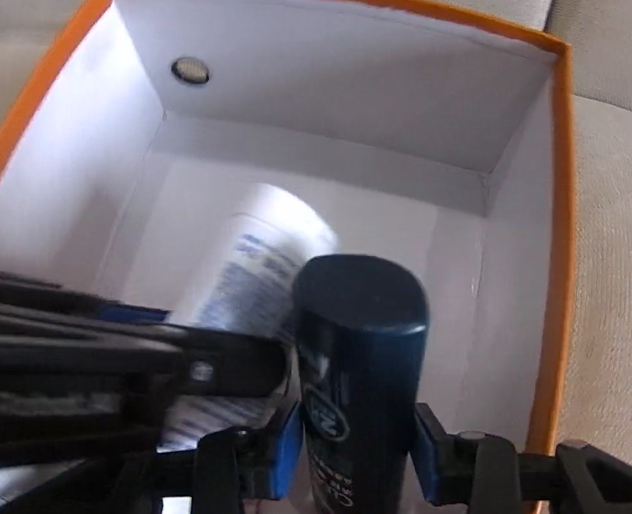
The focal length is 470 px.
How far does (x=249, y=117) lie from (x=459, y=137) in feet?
0.376

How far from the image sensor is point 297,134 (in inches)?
9.98

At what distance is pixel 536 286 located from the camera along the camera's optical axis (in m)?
0.145

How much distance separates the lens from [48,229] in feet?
0.628

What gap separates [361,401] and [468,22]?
0.449 ft

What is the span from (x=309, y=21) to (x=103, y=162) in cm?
12.6

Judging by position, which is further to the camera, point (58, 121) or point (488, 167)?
point (488, 167)

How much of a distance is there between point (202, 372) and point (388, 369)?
5.1cm

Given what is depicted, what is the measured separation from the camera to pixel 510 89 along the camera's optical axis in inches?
6.77

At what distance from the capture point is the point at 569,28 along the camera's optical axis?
28.3cm

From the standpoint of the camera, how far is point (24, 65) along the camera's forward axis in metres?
0.350

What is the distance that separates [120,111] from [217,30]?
71 millimetres

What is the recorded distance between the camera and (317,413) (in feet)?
0.343

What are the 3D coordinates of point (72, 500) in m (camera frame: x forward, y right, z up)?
(0.062, -0.042, -0.038)

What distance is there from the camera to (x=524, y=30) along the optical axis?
0.145 metres

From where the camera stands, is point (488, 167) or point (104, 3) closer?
point (104, 3)

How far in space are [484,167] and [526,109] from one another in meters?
0.055

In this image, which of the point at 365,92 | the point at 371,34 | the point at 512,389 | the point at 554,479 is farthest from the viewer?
the point at 365,92

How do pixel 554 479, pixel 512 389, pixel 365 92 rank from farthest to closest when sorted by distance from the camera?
1. pixel 365 92
2. pixel 512 389
3. pixel 554 479

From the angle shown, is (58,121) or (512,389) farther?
(58,121)

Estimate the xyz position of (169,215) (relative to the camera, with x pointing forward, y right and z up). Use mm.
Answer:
(246, -80, 24)

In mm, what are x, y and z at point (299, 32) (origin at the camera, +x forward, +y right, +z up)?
(181, -9, 94)

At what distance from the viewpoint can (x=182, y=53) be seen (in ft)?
0.694
